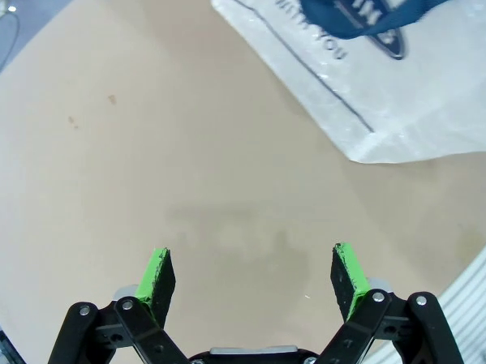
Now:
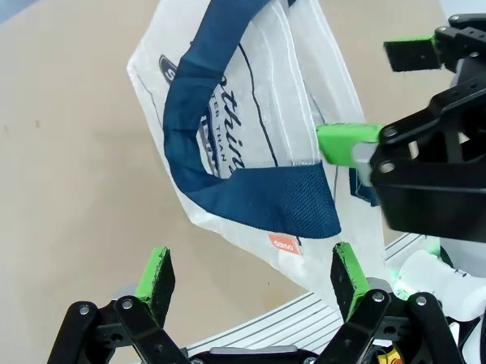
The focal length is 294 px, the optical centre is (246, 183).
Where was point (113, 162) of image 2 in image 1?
[223, 109]
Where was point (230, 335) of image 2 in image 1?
hidden
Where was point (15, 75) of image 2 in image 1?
[73, 59]
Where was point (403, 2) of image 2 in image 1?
out of view
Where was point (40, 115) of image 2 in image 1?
[113, 86]
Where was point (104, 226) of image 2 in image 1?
[230, 200]
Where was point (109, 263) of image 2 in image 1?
[248, 254]
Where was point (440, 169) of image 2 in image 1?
on the gripper
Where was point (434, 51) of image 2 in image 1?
out of view
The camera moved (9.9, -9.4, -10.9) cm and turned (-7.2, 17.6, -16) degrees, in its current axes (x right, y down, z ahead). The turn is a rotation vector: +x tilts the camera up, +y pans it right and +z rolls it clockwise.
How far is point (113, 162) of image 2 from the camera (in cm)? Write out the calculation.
Match in image 1: (223, 109)
Lens distortion: too large to triangulate
Depth ≈ 36.7 cm
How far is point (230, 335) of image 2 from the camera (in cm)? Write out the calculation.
Match in image 1: hidden, so can't triangulate
Depth ≈ 43.9 cm
